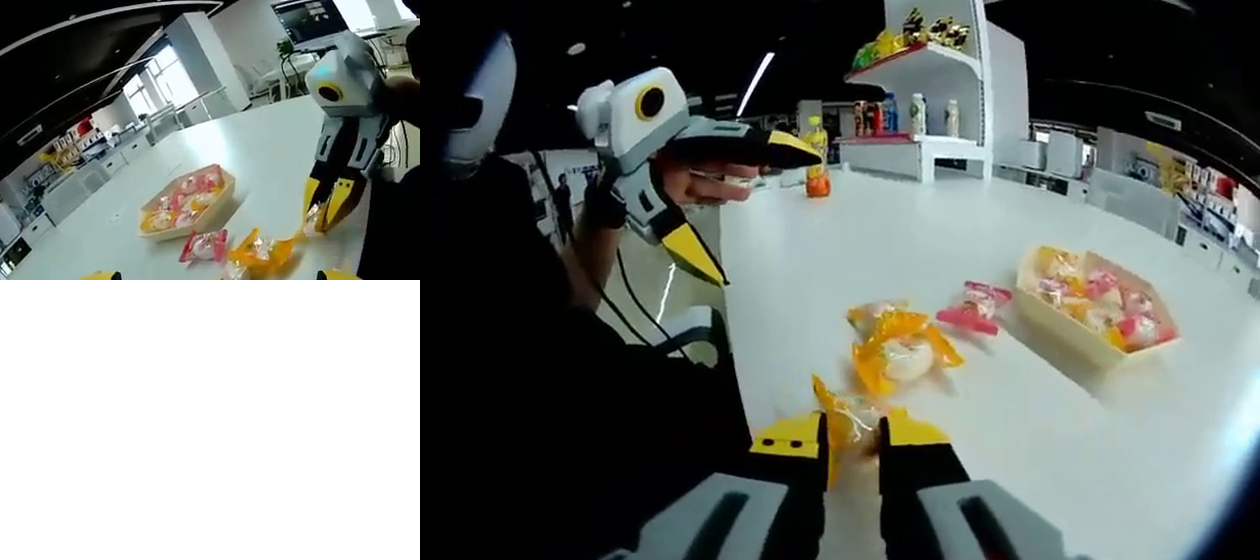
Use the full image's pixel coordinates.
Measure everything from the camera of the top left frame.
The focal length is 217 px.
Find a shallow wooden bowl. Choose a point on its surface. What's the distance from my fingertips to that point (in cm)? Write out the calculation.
Where the fingertips would meet: pixel (215, 250), depth ≈ 12.4 cm
Shallow wooden bowl: pixel (192, 222), depth ≈ 33.4 cm
Forward = object depth - fingertip depth = 33.4 - 12.4 = 21.0 cm
Right of the fingertips ≈ -3.9 cm
Down from the fingertips ≈ 3.6 cm
Straight-line distance = √(forward² + right² + down²) = √(21.0² + (-3.9)² + 3.6²) = 21.7 cm
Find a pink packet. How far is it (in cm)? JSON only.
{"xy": [203, 245], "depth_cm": 27.2}
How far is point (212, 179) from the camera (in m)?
0.416
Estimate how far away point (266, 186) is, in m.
0.369
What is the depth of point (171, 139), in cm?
125.2
